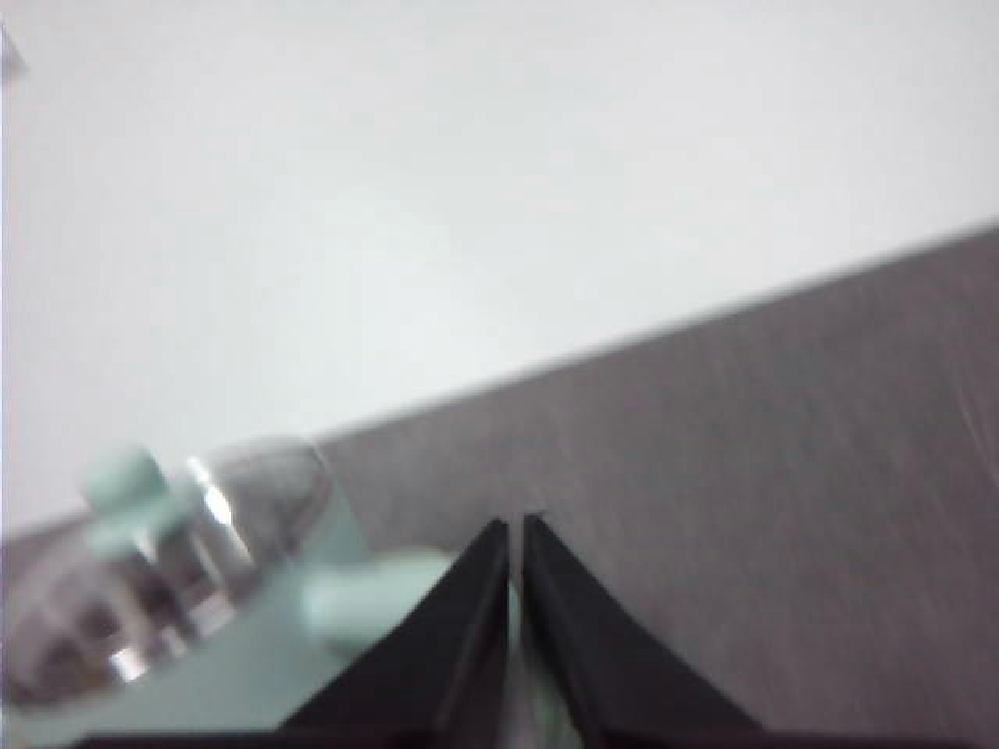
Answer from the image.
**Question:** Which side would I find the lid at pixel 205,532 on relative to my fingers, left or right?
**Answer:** Left.

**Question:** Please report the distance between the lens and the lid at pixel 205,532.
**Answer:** 32.7 centimeters.

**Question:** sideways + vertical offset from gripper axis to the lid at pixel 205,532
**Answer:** 14.2 centimeters left, then 11.5 centimeters down.

